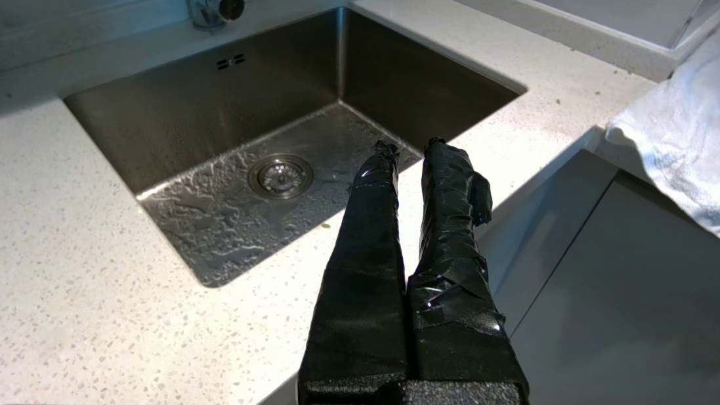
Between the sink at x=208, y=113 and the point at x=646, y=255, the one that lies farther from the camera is the sink at x=208, y=113.
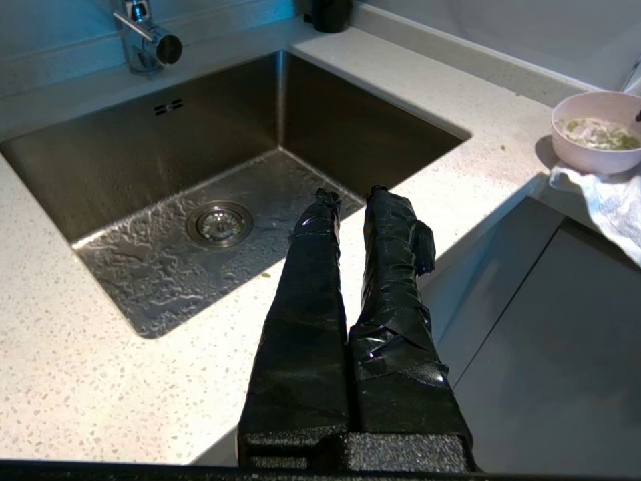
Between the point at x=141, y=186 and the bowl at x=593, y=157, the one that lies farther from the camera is the point at x=141, y=186.
